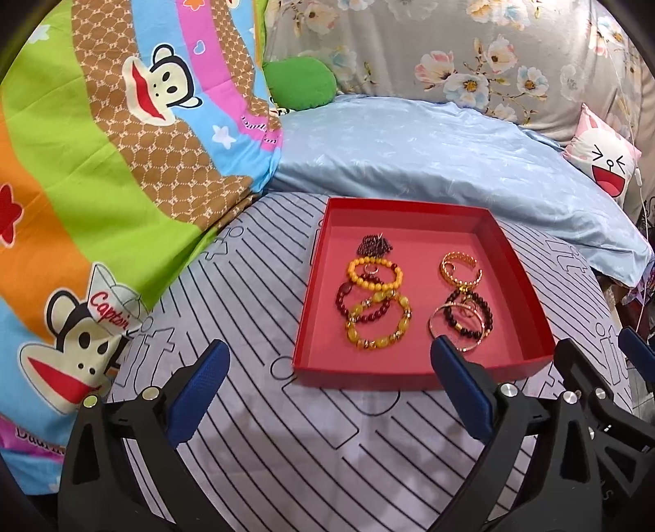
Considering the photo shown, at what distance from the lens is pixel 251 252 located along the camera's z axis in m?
0.343

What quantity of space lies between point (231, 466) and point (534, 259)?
0.471 meters

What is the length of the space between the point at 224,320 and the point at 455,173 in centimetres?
47.3

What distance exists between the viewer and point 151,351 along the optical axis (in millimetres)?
227

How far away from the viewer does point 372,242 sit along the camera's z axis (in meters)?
0.321

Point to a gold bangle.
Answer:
(459, 327)

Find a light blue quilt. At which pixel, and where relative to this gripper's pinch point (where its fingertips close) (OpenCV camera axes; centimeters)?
[430, 152], offset (23.7, -29.8, 37.4)

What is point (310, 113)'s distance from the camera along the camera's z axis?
2.641ft

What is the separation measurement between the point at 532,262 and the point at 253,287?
40.8 centimetres

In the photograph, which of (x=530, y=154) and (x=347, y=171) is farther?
(x=530, y=154)

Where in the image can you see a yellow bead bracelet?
[375, 273]

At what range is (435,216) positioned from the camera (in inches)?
13.17

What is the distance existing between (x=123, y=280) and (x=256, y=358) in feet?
0.685

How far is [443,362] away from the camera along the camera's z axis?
96 millimetres

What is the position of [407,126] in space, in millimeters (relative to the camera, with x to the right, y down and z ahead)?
(246, -429, 660)

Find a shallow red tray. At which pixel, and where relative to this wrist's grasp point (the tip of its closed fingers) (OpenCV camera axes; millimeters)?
[409, 206], offset (114, -118, 199)

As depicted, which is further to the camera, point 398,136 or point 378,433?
point 398,136

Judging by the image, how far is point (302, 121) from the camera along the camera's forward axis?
0.709 metres

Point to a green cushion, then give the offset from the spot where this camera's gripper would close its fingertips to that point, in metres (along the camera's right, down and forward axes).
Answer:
(301, 82), offset (-0.107, -0.783, 0.694)

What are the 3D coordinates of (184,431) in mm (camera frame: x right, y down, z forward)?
(-50, 58, 63)

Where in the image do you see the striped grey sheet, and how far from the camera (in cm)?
(287, 450), 16.7 cm

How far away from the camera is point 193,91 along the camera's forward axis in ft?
1.262
